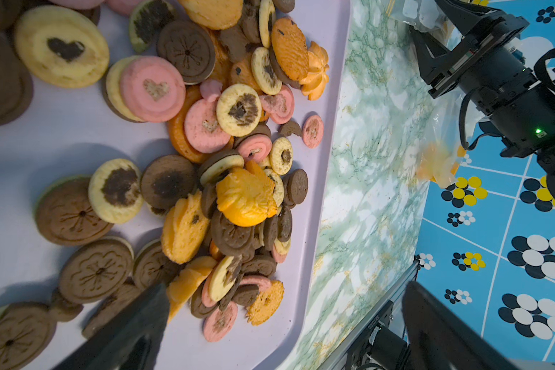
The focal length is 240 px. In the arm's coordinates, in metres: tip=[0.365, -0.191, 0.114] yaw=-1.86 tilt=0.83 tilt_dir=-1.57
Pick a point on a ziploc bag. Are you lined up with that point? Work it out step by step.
Ziploc bag: pixel (417, 1)
Spot straight below the gripper: (192, 227)
Gap right in the image ~ 0.336 m
Gap up in the image ~ 0.182 m
Image right, in the arm's axes = (cos(yaw), sin(yaw)) = (cos(-1.86), sin(-1.86)) = (-0.285, -0.958)
Image up, in the arm's axes = (-sin(yaw), cos(yaw)) = (0.958, -0.285)
Move = gap right * image right + gap up * image up = 0.336 * (-0.285, -0.958) + 0.182 * (0.958, -0.285) = (0.079, -0.374) m
Goal = tip + move = (0.365, -0.191) + (0.079, -0.374) = (0.444, -0.565) m
Distance to move = sqrt(0.079**2 + (-0.374)**2) = 0.382 m
Lined up (within 0.02 m)? 0.382 >= 0.02, so no
